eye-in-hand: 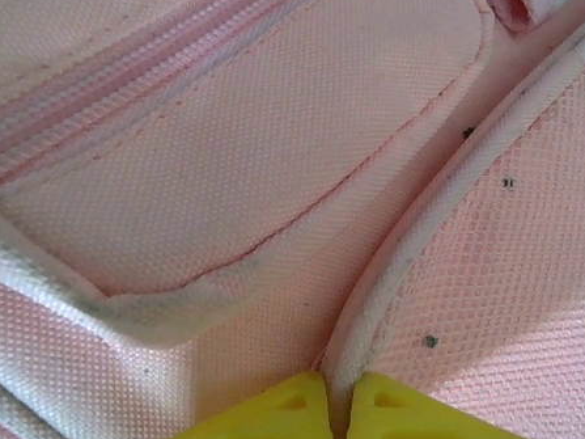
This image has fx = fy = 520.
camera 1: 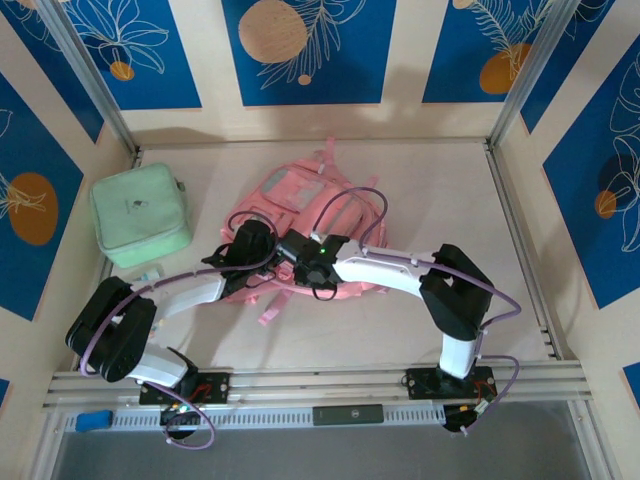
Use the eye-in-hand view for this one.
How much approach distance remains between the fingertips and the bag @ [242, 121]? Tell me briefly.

Looks like 2.0 cm.

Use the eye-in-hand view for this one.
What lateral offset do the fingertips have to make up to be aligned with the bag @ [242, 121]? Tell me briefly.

1.8 cm to the left, approximately.

